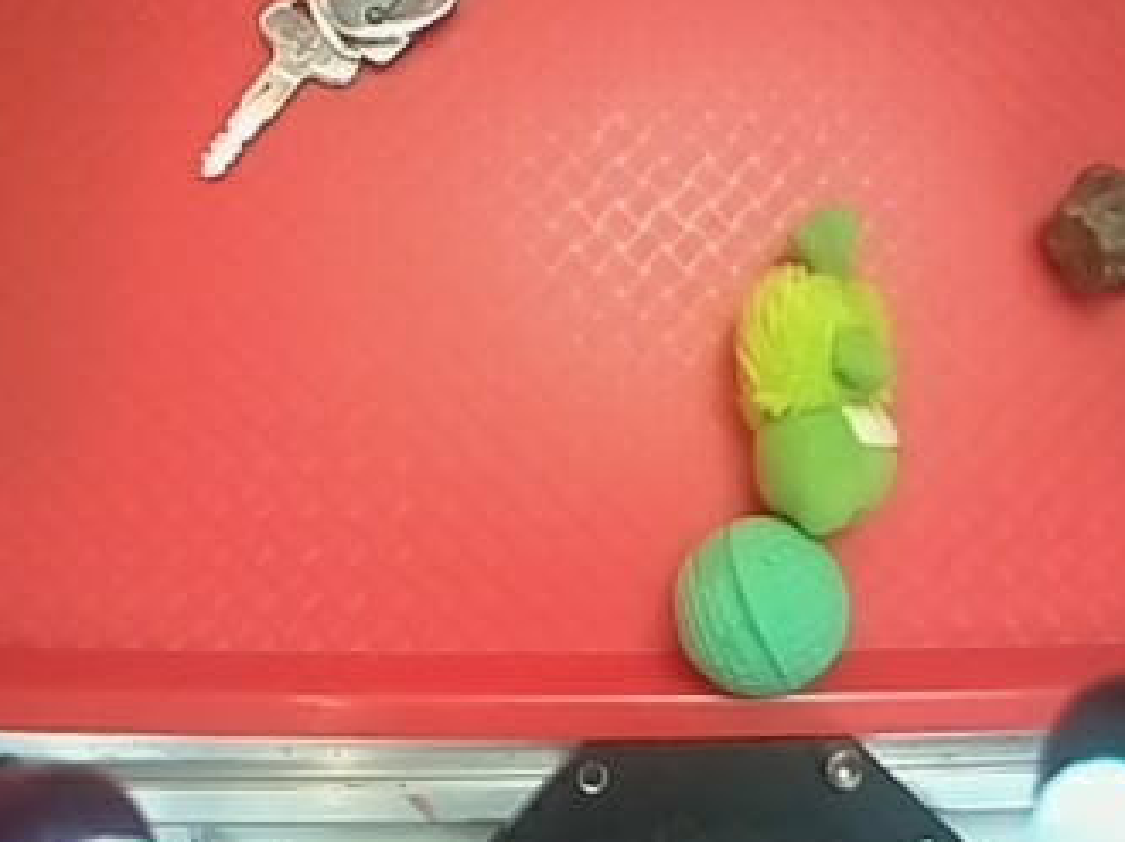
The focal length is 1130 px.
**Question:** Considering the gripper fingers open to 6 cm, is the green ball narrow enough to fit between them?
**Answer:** Yes

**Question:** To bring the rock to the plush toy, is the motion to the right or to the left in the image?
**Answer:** Left

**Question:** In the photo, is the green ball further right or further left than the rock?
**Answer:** Left

